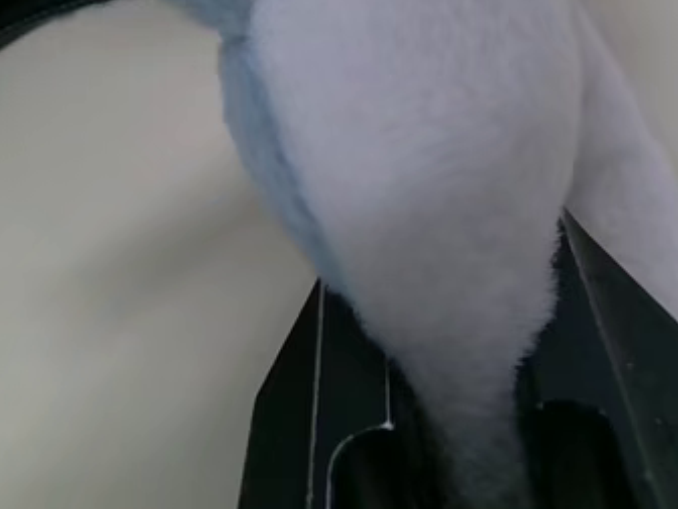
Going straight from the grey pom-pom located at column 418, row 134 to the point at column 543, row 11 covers 1.7 cm.
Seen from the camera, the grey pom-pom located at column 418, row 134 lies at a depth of 6.2 cm.
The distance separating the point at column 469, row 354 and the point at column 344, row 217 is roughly 1.5 cm.
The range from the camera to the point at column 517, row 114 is 6.4 cm.
